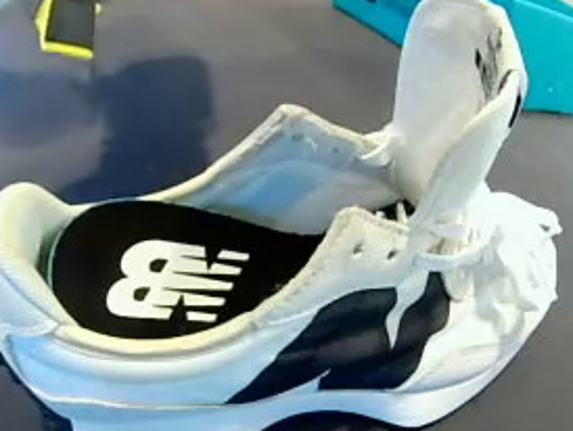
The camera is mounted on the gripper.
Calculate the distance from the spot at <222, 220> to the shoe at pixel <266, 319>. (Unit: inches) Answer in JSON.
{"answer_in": 2.4}
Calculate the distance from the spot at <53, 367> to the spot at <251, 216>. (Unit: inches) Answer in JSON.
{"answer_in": 3.9}
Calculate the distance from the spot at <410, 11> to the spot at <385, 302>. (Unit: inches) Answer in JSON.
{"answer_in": 19.7}
